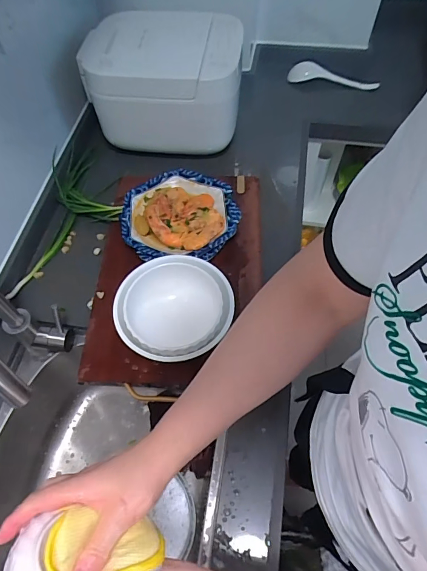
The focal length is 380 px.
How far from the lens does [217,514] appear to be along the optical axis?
0.506m

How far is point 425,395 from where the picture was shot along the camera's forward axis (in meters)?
0.220

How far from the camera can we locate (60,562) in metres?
0.295

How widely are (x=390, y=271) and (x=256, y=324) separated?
15.3cm

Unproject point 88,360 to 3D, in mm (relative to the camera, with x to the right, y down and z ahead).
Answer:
(-204, 123, 604)

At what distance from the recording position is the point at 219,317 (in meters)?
0.553

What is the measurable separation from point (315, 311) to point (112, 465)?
0.239 meters

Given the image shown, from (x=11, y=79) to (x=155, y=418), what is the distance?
717 mm

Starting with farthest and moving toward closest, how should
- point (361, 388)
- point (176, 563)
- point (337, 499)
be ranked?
point (337, 499) > point (176, 563) > point (361, 388)

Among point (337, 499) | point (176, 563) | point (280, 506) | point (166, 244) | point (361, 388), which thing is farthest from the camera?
point (166, 244)

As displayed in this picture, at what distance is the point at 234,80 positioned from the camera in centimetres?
72.7

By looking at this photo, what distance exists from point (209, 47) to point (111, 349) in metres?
0.563

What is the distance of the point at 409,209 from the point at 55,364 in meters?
0.637

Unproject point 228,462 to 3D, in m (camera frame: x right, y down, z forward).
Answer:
(0.021, 0.259, 0.539)

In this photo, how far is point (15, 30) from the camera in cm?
65.9

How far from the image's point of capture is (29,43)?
69.6 cm

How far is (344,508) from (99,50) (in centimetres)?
88.2

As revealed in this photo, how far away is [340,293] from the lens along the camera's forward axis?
0.358 metres

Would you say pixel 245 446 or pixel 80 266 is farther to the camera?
pixel 80 266

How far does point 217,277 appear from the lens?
0.602 meters

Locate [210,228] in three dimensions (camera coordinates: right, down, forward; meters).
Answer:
(-0.006, -0.102, 0.697)

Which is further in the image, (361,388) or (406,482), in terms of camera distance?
(361,388)

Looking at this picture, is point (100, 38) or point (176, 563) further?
point (100, 38)
